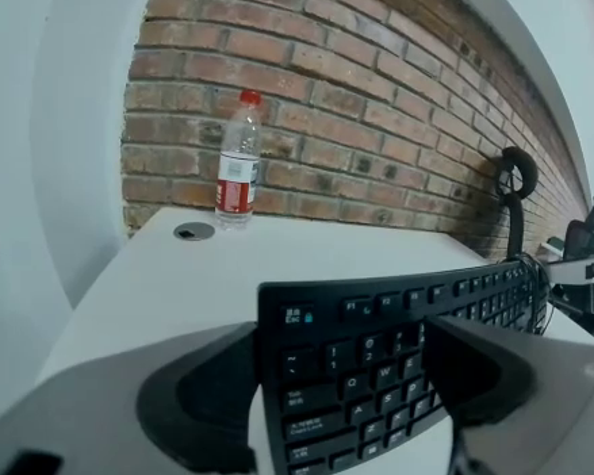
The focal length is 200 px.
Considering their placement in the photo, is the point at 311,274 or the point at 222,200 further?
the point at 222,200

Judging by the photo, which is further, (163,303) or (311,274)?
(311,274)

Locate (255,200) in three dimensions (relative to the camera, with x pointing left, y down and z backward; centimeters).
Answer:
(8.8, -7.5, -42.5)

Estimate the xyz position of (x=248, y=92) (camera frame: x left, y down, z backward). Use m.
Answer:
(0.082, -0.217, -0.274)

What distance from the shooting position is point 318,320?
0.306 ft

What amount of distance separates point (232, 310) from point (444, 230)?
668 mm

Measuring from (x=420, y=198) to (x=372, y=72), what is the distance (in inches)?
13.69

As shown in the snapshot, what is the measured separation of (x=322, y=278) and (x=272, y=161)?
0.249 meters

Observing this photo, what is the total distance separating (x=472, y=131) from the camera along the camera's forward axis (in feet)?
1.387

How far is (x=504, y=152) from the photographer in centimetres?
40.6

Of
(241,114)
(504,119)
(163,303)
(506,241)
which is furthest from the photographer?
(506,241)

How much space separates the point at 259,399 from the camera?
0.132 metres

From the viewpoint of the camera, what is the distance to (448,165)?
0.463 meters

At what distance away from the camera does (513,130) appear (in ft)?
1.433

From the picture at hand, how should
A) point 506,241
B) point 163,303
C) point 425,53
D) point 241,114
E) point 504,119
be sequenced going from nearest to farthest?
point 163,303, point 241,114, point 425,53, point 504,119, point 506,241

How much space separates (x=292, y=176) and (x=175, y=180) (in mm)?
234

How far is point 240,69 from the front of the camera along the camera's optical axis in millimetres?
305

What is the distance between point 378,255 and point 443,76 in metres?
0.485

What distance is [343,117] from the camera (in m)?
0.371

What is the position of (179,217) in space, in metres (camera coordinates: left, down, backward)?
(0.219, -0.035, -0.366)

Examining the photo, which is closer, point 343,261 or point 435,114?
point 343,261

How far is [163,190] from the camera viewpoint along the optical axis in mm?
380

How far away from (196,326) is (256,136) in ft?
0.891
